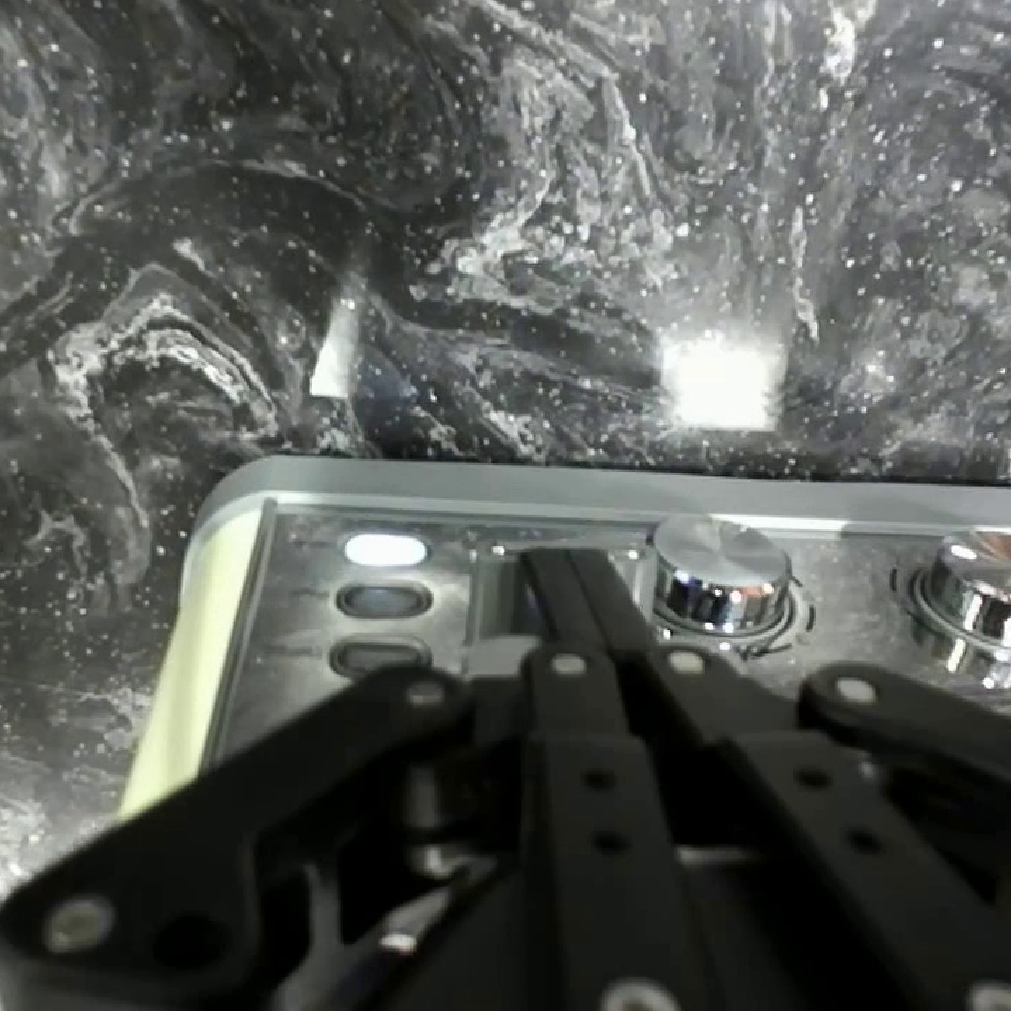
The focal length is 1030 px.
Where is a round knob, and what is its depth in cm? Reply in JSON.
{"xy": [725, 566], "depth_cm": 19.4}
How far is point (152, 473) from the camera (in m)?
0.255
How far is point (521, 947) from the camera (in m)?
0.085
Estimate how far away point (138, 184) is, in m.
0.222
